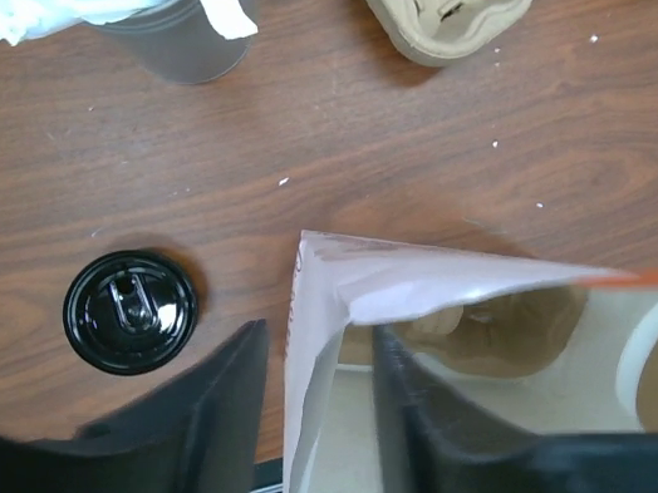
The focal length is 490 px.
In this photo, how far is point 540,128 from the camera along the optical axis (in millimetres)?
395

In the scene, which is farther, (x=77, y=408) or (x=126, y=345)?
(x=77, y=408)

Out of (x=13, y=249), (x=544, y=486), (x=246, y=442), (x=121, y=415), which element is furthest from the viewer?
(x=13, y=249)

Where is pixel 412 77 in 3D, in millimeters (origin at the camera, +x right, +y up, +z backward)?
(65, 133, -381)

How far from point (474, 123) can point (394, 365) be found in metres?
0.324

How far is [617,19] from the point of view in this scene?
38.7 cm

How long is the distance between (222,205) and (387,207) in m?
0.130

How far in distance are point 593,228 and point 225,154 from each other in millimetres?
313

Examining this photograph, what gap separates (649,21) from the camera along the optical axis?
389 mm

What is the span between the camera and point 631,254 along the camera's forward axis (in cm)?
41.8

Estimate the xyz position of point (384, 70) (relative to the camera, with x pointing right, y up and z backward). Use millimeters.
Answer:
(43, 136, -378)

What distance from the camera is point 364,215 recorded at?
0.394 m

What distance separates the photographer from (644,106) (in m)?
0.399

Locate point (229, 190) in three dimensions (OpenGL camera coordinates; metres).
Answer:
(-0.077, 0.044, -0.382)

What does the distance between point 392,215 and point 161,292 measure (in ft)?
0.618

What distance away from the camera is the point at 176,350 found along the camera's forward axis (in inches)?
14.41

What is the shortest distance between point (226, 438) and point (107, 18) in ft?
0.561

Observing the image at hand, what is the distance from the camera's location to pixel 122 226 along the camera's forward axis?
1.245 ft

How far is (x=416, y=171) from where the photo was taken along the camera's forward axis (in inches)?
15.43

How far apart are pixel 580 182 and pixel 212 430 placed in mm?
409

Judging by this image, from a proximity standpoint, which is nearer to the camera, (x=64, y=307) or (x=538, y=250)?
(x=64, y=307)

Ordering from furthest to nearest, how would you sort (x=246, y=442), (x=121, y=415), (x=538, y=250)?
(x=538, y=250) > (x=246, y=442) > (x=121, y=415)

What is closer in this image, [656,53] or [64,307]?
[64,307]
